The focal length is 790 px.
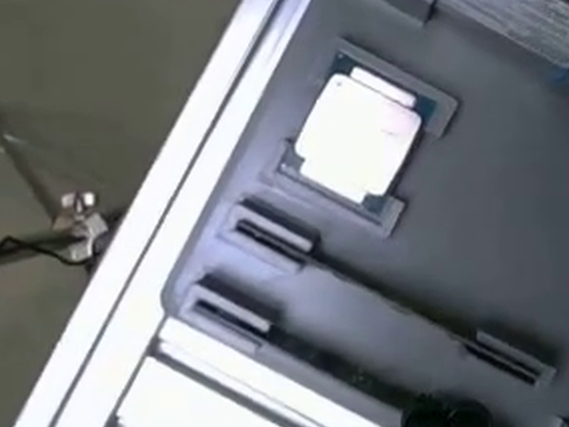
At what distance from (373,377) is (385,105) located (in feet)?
0.372

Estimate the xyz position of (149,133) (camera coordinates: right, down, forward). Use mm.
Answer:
(-205, -124, 1251)

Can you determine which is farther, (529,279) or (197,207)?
(197,207)

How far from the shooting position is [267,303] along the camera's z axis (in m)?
0.335

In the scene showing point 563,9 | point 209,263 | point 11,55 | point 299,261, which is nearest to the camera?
point 563,9

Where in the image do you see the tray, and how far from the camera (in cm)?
(543,239), 32.1 cm

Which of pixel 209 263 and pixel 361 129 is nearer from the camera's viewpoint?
pixel 361 129

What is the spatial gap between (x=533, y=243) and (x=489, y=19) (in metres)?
0.096

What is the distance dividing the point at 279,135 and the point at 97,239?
1.889 ft

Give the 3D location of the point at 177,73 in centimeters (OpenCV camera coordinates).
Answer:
(-16.3, -21.7, 124.5)

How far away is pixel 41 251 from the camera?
2.385ft

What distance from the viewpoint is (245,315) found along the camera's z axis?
0.317 meters

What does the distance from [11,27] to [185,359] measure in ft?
3.479

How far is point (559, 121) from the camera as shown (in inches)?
12.58

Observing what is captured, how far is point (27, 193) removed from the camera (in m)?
1.275

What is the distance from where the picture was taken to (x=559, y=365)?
322mm

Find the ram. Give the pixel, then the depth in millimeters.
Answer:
[307, 353], 330 millimeters

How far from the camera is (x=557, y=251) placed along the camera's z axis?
321 mm

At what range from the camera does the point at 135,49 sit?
4.114ft
